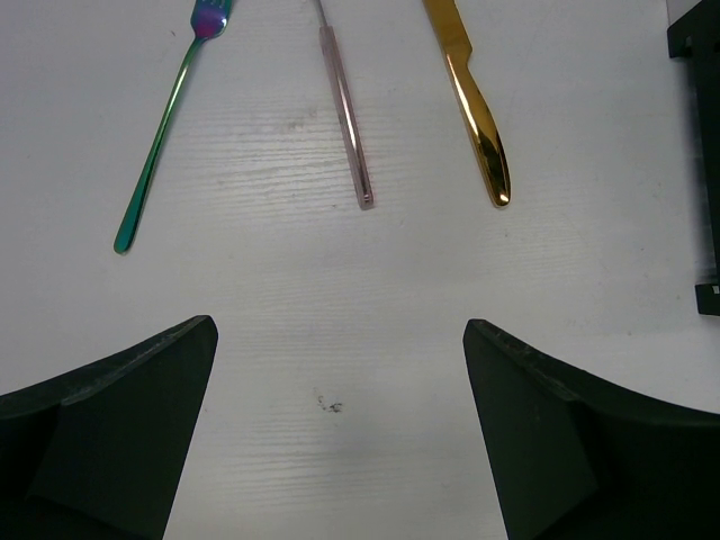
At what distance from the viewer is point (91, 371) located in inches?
3.75

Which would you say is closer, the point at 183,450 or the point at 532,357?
the point at 532,357

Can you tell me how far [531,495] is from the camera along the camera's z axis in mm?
95

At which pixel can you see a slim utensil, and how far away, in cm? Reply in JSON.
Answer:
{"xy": [347, 124], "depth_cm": 28.2}

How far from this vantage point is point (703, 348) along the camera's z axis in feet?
0.912

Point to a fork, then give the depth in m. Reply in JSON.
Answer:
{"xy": [137, 200], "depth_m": 0.286}

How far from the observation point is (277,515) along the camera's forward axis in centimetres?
28.2

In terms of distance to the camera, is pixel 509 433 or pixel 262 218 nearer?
pixel 509 433

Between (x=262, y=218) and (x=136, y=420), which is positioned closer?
(x=136, y=420)

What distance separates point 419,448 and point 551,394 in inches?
8.44

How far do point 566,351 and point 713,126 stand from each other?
157 millimetres

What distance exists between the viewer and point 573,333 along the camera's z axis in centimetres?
28.0

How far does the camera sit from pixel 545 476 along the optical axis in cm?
8.8

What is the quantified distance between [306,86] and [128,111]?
0.119 meters

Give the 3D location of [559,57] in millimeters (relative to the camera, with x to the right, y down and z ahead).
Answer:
(133, -143, 283)

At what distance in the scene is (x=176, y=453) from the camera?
4.71 inches

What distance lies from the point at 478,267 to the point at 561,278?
0.054 metres

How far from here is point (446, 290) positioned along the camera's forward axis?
28.2 cm

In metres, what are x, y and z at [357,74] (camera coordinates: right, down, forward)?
(0.002, -0.132, 0.285)
